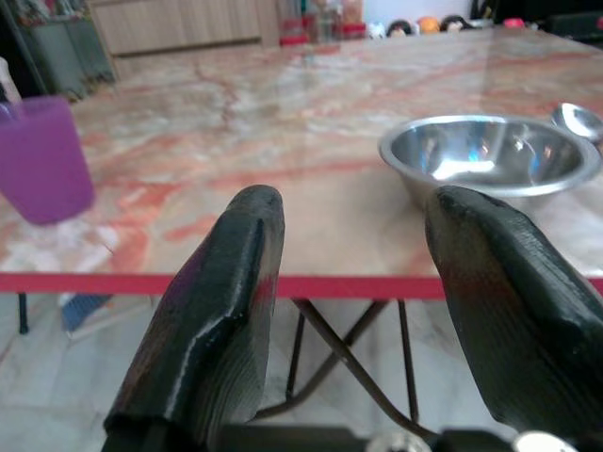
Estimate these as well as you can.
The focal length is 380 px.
Are the camera and the bowl at (490, 161) separated by more than 12 cm?
=> yes
What is the depth value of the cup at (43, 161)? Give it in centimetres.
=> 27.3 cm, roughly.
Find the distance between the point at (491, 126) and the bowl at (490, 161). Give it in centimetres.
=> ~2.5 cm
How far back from the lens is the point at (491, 126)? Give it in centimetres.
=> The point at (491, 126) sits about 27.2 cm away.
Which one is more in the foreground, the point at (340, 274) or the point at (414, 88)?
=> the point at (340, 274)
For the point at (597, 213) and the point at (240, 94), whose distance to the camera is larger?
=> The point at (240, 94) is the more distant one.
